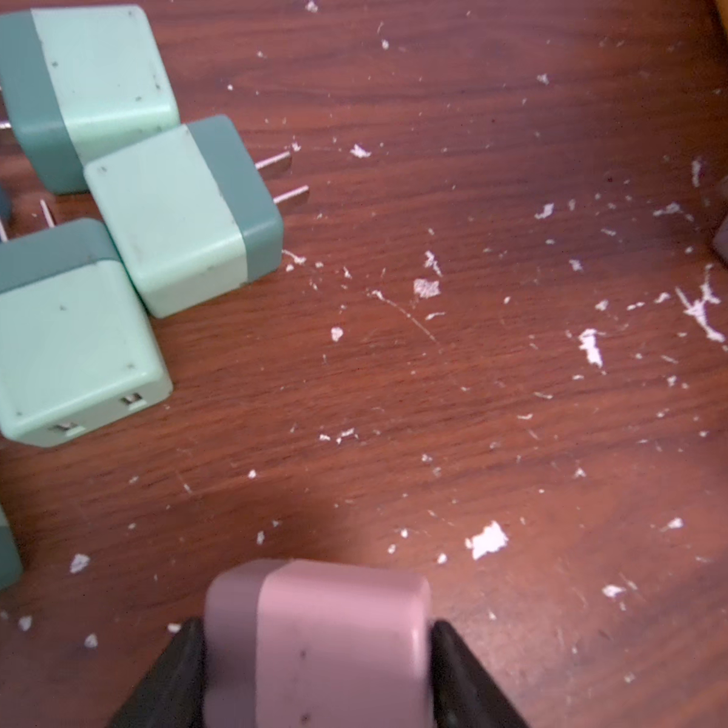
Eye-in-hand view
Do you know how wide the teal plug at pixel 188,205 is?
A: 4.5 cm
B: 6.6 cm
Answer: A
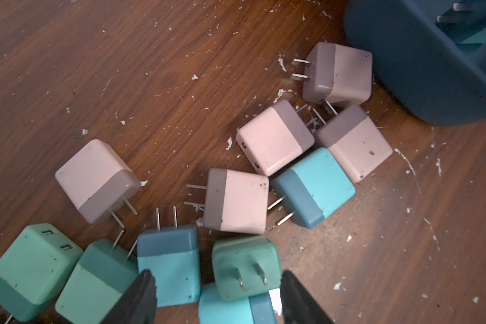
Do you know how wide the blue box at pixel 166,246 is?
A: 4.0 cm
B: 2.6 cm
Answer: A
